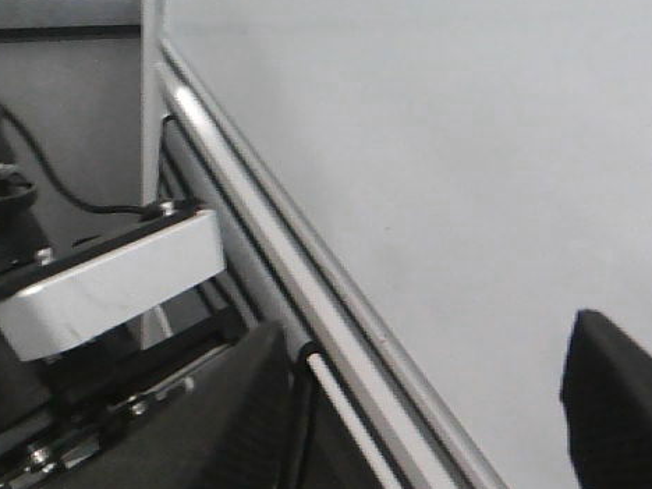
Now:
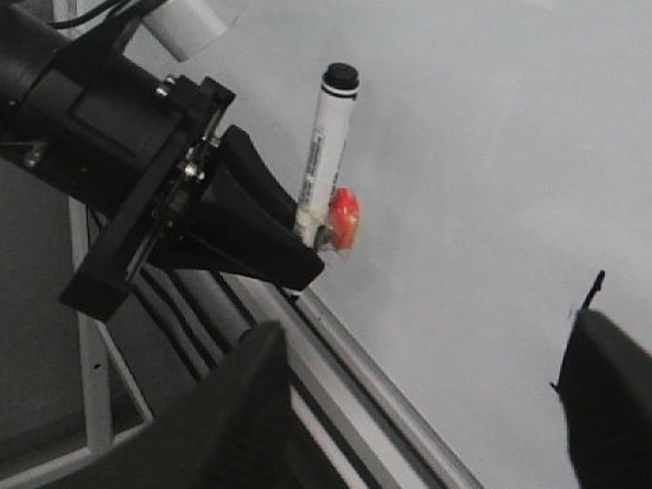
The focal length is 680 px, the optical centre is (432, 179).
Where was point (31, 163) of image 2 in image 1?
moved
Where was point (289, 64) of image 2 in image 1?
[365, 73]
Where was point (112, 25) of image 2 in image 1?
moved
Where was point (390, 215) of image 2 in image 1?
[461, 238]
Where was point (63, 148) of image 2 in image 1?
moved
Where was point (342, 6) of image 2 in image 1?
[423, 16]
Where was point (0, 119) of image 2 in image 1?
moved
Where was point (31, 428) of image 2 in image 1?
hidden
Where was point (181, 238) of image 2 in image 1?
moved
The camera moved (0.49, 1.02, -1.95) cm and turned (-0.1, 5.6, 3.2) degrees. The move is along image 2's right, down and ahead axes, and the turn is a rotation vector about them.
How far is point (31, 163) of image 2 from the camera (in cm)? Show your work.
Match in image 1: it moved, so can't triangulate
Depth by eye ≈ 27.6 cm
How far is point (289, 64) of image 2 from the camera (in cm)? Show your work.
Match in image 1: (365, 73)
Lens distortion: small
Without the rotation = (365, 73) rotated by (0.1, -5.6, -3.2) degrees = (291, 76)
Parallax in y = 76 − 64 = 12 px
Pixels from centre = 76 − 179 = -103 px
Depth = (focal length × move down − pixels from centre × move ahead) ÷ parallax = (680 × 1.02 − (-103) × (-1.95)) ÷ 12 = (693.6 − 200.85) ÷ 12 = 492.75 ÷ 12 = 41.1 cm
